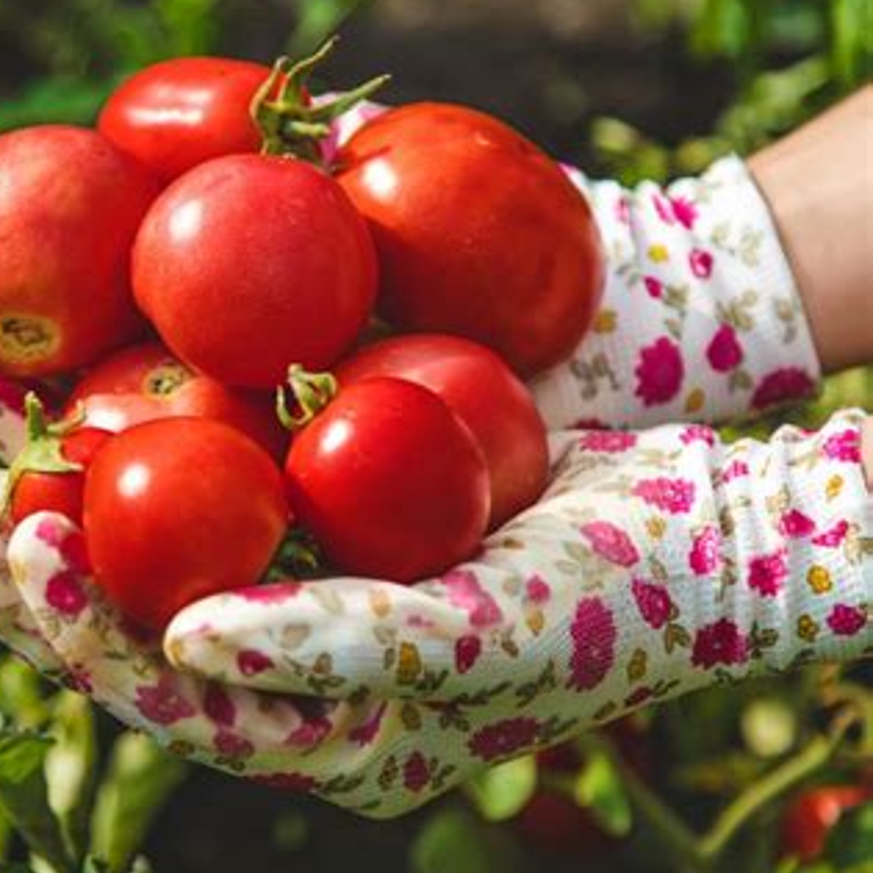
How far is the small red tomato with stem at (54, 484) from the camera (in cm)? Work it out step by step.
Endpoints: (9, 519), (112, 432)
Real size: about 3.5 cm
Size in pixels = sqrt((112 - 9)^2 + (519 - 432)^2) = 135 px
Focal length: about 4450 px
Distance = focal length * real size / size in pixels = 4450 * 3.5 / 135 = 115.4 cm
